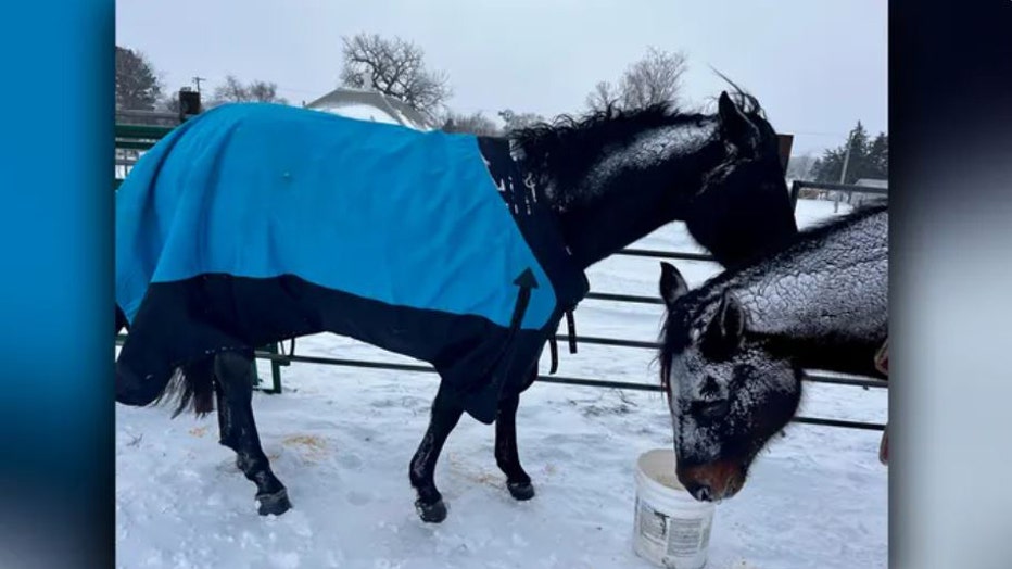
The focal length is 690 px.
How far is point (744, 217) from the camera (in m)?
2.50
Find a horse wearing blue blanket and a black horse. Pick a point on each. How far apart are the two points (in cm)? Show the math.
Horse wearing blue blanket: at (409, 250), depth ≈ 242.2 cm
Black horse: at (589, 216), depth ≈ 263.8 cm
Offset across the image ≈ 67.3 cm
Depth offset = 263.8 - 242.2 = 21.6 cm
Total distance = sqrt(offset across the image^2 + depth offset^2) = sqrt(67.3^2 + 21.6^2) = 70.7 cm
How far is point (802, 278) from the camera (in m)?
2.47
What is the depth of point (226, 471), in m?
2.93
